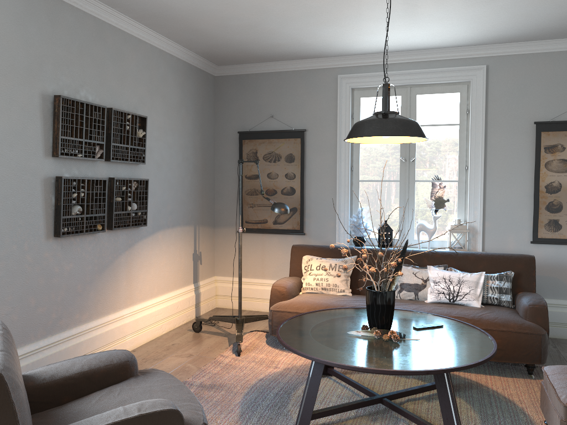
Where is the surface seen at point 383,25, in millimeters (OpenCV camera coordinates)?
(835, -1535, 4104)

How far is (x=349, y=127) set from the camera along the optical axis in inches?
202

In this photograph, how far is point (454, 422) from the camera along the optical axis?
8.28ft

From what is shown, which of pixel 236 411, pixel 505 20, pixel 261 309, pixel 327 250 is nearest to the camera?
pixel 236 411

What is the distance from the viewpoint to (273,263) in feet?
17.9

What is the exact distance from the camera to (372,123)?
2797 millimetres

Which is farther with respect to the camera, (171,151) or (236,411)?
(171,151)

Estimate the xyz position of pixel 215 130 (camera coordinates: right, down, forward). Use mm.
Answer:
(-776, -905, 5621)

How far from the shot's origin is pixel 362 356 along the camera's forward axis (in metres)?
2.59

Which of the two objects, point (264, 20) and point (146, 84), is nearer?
point (264, 20)

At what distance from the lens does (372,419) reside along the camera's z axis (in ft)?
9.49

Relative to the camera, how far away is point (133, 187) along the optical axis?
408 centimetres

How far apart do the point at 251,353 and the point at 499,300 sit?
2054 mm

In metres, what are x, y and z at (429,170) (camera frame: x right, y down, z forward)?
(1.47, -0.39, 4.95)

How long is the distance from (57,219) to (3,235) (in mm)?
404

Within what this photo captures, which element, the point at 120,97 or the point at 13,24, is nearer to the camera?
the point at 13,24

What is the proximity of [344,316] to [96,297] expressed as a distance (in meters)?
1.89

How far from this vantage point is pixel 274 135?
17.6 ft

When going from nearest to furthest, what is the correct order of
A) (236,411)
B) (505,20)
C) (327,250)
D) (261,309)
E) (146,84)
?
(236,411) → (505,20) → (146,84) → (327,250) → (261,309)

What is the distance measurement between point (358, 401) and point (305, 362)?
943mm

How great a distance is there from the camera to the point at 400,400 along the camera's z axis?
10.3 feet

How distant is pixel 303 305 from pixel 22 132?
7.86 feet

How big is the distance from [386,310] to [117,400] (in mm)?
1578
